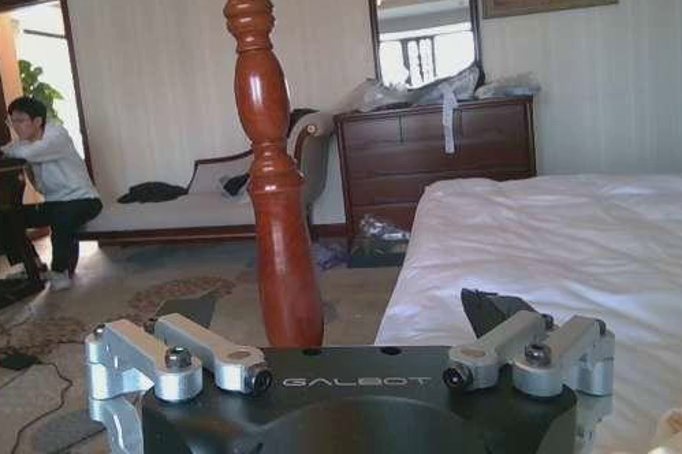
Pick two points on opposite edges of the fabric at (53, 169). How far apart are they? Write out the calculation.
Actual size ≈ 33.4 cm
Edges: (31, 182), (79, 155)
Size in pixels = √((79 − 31)² + (182 − 155)²) = 55 px
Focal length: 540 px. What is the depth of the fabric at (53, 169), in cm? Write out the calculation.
Distance = focal length × actual size ÷ size in pixels = 540 × 33.4 ÷ 55 = 327.9 cm
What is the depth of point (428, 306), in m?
0.80
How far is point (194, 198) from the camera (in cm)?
384.0
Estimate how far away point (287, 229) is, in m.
0.81
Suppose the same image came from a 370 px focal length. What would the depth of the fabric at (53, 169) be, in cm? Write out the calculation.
Distance = focal length × actual size ÷ size in pixels = 370 × 33.4 ÷ 55 = 224.7 cm
